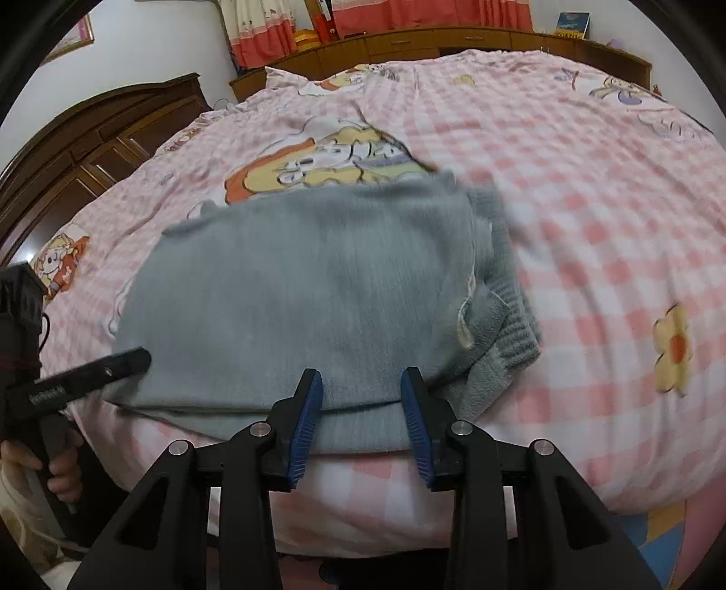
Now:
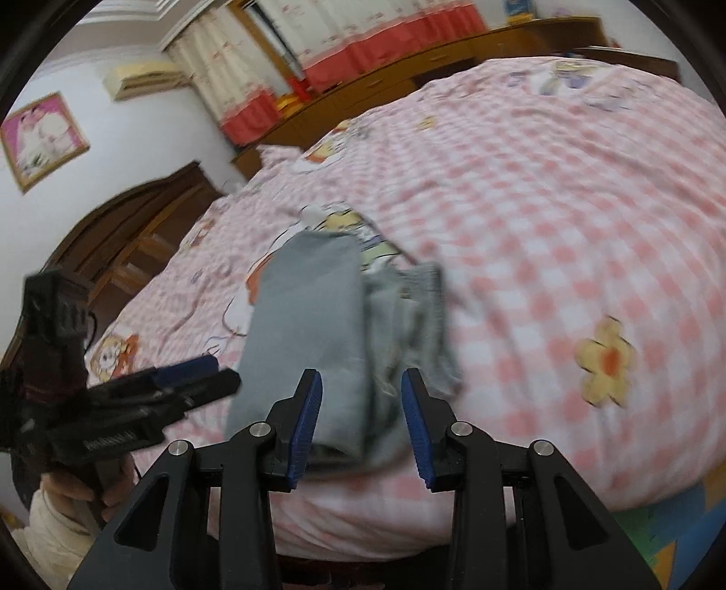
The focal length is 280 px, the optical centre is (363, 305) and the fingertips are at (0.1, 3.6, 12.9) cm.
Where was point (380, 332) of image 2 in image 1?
[435, 249]
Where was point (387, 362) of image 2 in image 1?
[455, 294]
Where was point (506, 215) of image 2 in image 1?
[566, 174]
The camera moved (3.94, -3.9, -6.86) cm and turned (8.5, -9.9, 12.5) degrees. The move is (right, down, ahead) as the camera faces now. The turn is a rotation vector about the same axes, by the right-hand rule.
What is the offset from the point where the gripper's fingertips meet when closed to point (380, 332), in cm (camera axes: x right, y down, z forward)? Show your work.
Match in image 1: (435, 249)
Lens distortion: small
With the camera's turn undone = (435, 249) rotated by (-8.5, 9.9, -12.5) degrees = (477, 269)
Shift in x = 477 − 380 = 97 px
Pixels from centre = 477 − 363 = 114 px
Depth = (focal length × move right − pixels from centre × move ahead) ÷ shift = (280 × 3.94 − 114 × (-6.86)) ÷ 97 = (1103.2 − (-782.04)) ÷ 97 = 1885.24 ÷ 97 = 19.4 cm
Right of the camera = (x − centre x) × depth ÷ focal length = (380 − 363) × 19.4 ÷ 280 = 1.2 cm
Down from the camera = (y − centre y) × depth ÷ focal length = (332 − 305) × 19.4 ÷ 280 = 1.9 cm
From the fingertips = (right, down, depth) − fingertips = (1.2, 1.9, 19.4) − (0.1, 3.6, 12.9) = (1.1, -1.7, 6.5) cm
If I closed now, would that point be between the fingertips? no
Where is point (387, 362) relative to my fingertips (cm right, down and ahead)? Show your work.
Match in image 1: (455, 294)
Lens distortion: small
With the camera's turn undone = (455, 294) rotated by (-8.5, 9.9, -12.5) degrees = (512, 309)
Shift in x = 512 − 387 = 125 px
Pixels from centre = 512 − 363 = 149 px
Depth = (focal length × move right − pixels from centre × move ahead) ÷ shift = (280 × 3.94 − 149 × (-6.86)) ÷ 125 = (1103.2 − (-1022.14)) ÷ 125 = 2125.34 ÷ 125 = 17.0 cm
Right of the camera = (x − centre x) × depth ÷ focal length = (387 − 363) × 17.0 ÷ 280 = 1.5 cm
Down from the camera = (y − centre y) × depth ÷ focal length = (362 − 305) × 17.0 ÷ 280 = 3.5 cm
From the fingertips = (right, down, depth) − fingertips = (1.5, 3.5, 17.0) − (0.1, 3.6, 12.9) = (1.4, -0.1, 4.1) cm
If I closed now, would that point be between the fingertips? no
